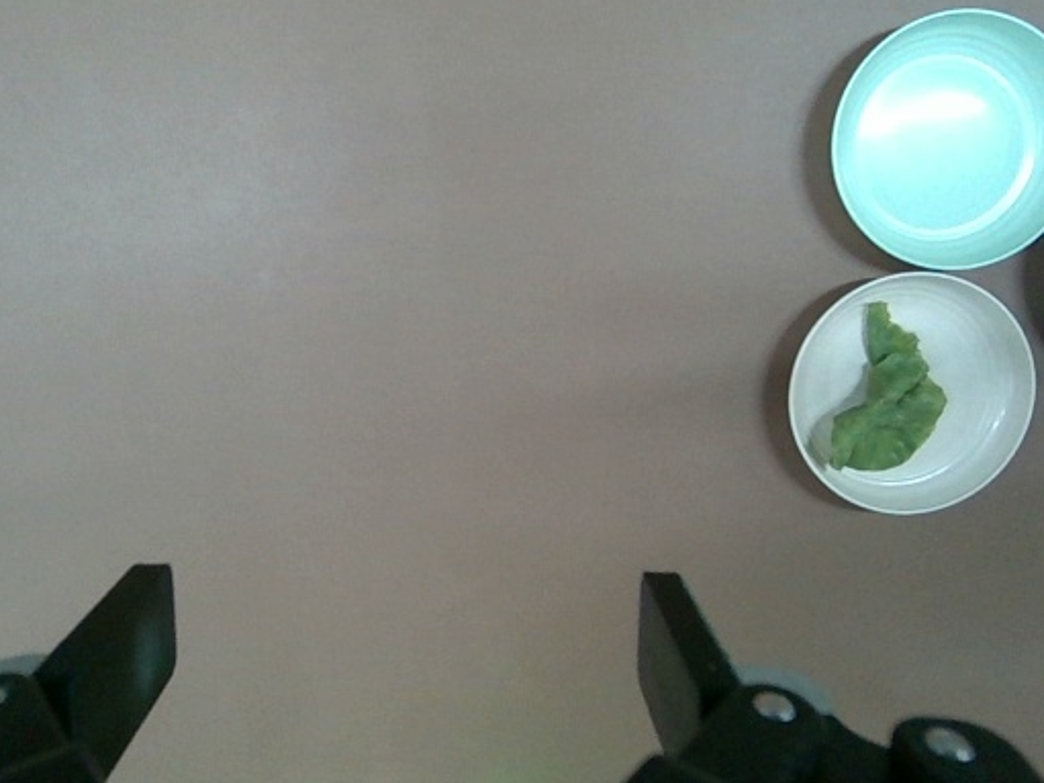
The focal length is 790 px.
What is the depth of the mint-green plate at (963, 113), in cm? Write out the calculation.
Real span: about 19.8 cm
Edge pixels: (960, 11), (960, 268)
Apparent span = 268 - 11 = 257 px
Depth = focal length * real span / apparent span = 790 * 19.8 / 257 = 60.9 cm
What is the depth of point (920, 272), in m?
0.62
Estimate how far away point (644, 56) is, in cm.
62.4
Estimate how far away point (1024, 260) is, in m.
0.64
